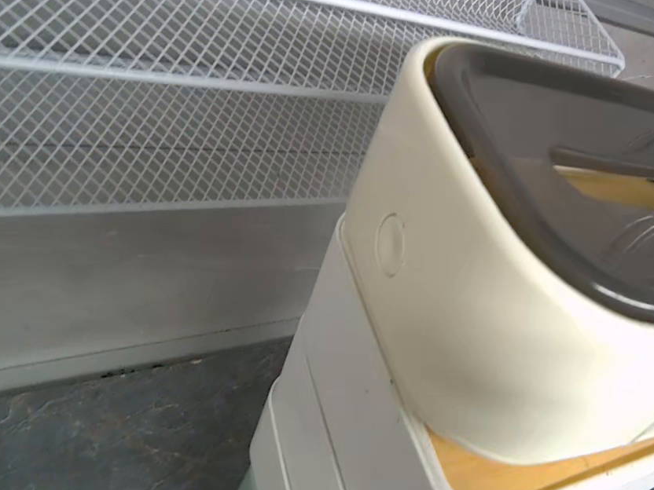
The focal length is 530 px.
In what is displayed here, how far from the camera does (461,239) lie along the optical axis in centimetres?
12.0

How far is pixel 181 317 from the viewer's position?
0.58 metres

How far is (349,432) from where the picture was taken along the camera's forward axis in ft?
0.62

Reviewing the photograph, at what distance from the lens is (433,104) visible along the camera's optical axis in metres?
0.14

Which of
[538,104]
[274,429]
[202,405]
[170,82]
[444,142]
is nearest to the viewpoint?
[444,142]

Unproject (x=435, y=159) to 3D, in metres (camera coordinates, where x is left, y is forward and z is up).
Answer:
(-0.028, 0.130, 0.020)

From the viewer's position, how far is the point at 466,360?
0.12m

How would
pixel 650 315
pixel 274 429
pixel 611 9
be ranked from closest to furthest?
pixel 650 315
pixel 274 429
pixel 611 9

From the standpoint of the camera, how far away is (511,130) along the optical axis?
141 millimetres

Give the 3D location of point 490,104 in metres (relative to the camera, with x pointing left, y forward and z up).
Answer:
(-0.047, 0.146, 0.038)

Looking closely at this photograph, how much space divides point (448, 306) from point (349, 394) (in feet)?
0.24

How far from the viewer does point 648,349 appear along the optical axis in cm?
10.5

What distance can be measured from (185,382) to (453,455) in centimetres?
44.8

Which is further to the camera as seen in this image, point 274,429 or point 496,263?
point 274,429

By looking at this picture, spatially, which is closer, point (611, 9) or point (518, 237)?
point (518, 237)

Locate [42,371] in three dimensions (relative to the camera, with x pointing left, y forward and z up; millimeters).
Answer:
(242, 533, -108)

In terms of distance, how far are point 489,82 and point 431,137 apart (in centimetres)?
3.9

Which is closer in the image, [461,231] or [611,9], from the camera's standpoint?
[461,231]

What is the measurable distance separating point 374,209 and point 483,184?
0.159 ft

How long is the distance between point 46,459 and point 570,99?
484 mm

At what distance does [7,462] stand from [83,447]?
50 mm

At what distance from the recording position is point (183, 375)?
0.56 m

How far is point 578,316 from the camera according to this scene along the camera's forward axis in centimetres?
10.2
